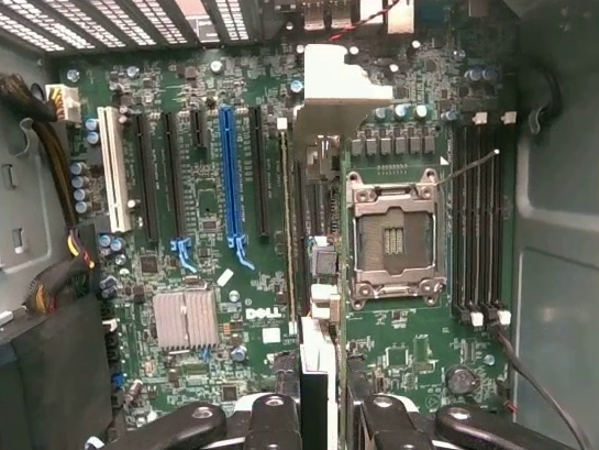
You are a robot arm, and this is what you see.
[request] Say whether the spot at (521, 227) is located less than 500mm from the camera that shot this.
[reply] Yep.
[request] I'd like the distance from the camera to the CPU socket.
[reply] 321mm.
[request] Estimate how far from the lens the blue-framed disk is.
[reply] I can't see the blue-framed disk here.
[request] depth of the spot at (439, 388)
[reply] 338mm.
